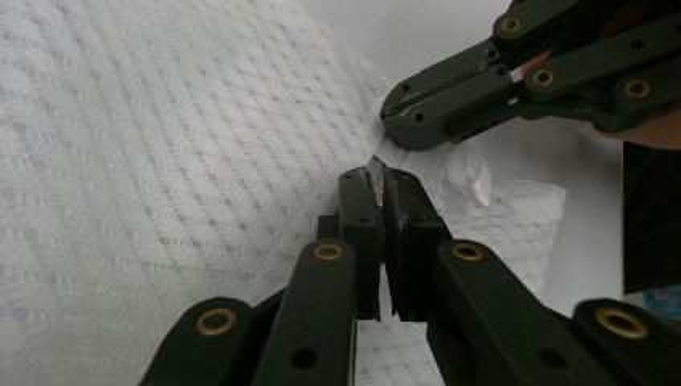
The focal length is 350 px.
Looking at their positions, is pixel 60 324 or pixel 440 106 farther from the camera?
pixel 440 106

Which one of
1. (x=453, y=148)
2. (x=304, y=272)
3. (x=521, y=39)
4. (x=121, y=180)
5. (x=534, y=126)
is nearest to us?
(x=304, y=272)

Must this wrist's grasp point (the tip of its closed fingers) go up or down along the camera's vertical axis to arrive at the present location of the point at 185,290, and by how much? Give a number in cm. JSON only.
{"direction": "down", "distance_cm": 2.2}

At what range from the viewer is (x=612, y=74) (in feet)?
0.315

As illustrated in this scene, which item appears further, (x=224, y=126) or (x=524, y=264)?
(x=524, y=264)

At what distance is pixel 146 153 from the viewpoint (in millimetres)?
91

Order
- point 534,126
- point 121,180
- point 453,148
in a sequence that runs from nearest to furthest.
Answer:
point 121,180
point 453,148
point 534,126

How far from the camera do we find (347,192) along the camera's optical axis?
0.089 metres

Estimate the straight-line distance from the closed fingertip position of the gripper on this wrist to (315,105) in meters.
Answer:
0.039

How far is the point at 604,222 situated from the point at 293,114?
0.176 meters

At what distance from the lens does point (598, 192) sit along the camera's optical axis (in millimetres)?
191

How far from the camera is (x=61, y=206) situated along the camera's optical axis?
7.9 centimetres

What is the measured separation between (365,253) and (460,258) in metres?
0.020

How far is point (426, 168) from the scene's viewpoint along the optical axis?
5.27 inches

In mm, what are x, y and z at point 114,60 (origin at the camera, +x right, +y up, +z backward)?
(-62, 37, -95)

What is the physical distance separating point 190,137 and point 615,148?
0.802 feet

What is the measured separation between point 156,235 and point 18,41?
6.0 cm

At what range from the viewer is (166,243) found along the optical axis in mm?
88

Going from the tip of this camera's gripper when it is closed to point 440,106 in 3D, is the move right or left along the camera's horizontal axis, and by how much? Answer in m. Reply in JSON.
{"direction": "right", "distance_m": 0.022}

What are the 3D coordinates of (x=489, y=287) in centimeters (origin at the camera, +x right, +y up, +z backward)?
(2.6, -1.6, -6.1)

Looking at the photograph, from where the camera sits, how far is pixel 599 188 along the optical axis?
193 millimetres

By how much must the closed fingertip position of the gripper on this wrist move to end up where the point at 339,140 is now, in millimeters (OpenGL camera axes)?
(-10, 20, -9)

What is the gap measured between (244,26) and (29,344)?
0.104 m

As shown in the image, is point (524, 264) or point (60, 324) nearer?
point (60, 324)

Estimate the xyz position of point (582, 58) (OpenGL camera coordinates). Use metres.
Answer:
(0.068, 0.038, -0.098)

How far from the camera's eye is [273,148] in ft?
0.358
